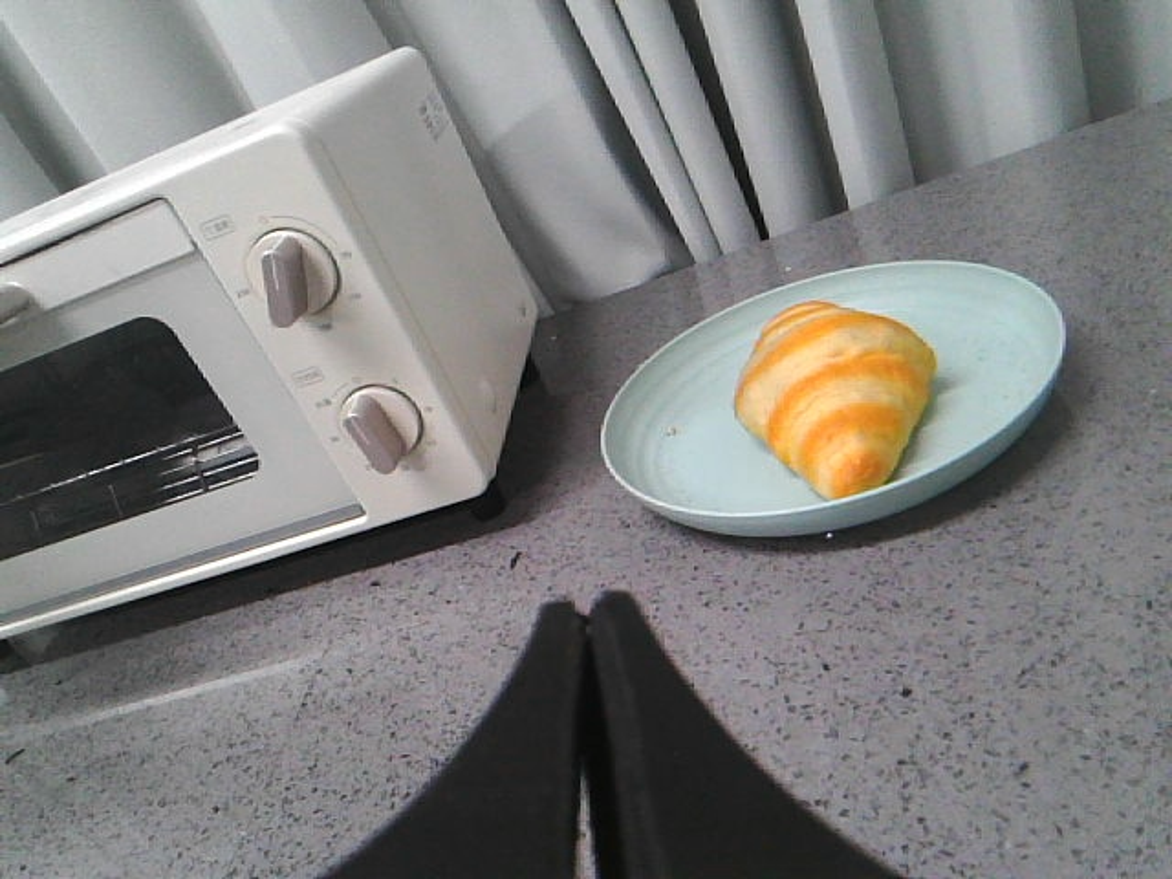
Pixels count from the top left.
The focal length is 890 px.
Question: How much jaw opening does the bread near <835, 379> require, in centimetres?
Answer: 7.7 centimetres

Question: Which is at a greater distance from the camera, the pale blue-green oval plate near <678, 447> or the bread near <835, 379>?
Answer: The pale blue-green oval plate

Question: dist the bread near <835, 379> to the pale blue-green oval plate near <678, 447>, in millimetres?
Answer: 99 millimetres

